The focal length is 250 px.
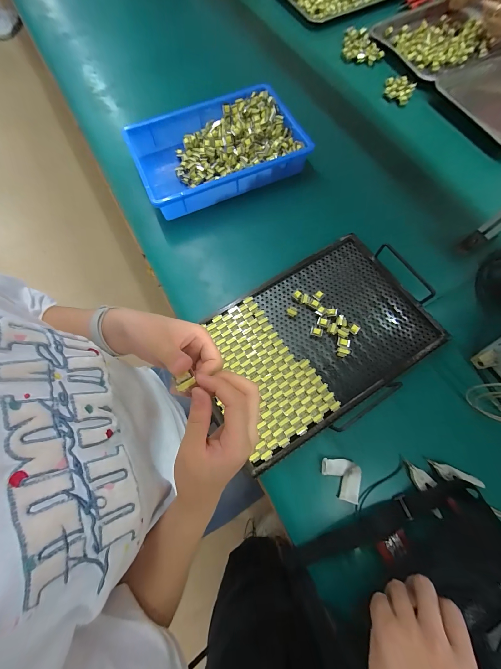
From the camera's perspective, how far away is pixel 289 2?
782mm

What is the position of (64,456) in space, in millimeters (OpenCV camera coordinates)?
(-152, 100, 204)

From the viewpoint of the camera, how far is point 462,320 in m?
0.482

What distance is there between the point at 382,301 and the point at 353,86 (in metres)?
0.627

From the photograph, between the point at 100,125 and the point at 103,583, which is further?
the point at 100,125

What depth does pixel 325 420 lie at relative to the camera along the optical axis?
0.412 meters

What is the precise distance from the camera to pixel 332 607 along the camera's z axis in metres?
0.344

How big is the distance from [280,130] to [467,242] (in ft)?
1.522

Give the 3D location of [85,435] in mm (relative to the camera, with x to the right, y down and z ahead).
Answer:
(-148, 91, 223)

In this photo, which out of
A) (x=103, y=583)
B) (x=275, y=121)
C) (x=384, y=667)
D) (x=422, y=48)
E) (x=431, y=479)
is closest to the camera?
(x=103, y=583)

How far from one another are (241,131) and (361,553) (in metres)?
0.830

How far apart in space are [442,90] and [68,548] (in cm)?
106.8

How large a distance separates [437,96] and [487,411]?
762 mm

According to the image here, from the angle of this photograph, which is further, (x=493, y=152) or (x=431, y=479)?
(x=493, y=152)

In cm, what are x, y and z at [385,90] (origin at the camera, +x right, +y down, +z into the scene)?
(34.7, -62.6, 64.0)

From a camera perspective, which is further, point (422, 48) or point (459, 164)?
point (422, 48)

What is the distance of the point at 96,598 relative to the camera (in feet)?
0.643

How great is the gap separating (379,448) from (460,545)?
14.2 cm

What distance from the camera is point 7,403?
19.0 cm

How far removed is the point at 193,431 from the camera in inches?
8.60

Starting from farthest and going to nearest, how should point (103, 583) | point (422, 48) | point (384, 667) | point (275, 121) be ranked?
point (422, 48) → point (275, 121) → point (384, 667) → point (103, 583)

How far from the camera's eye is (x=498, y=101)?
0.656 metres

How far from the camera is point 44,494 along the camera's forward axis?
0.181 meters
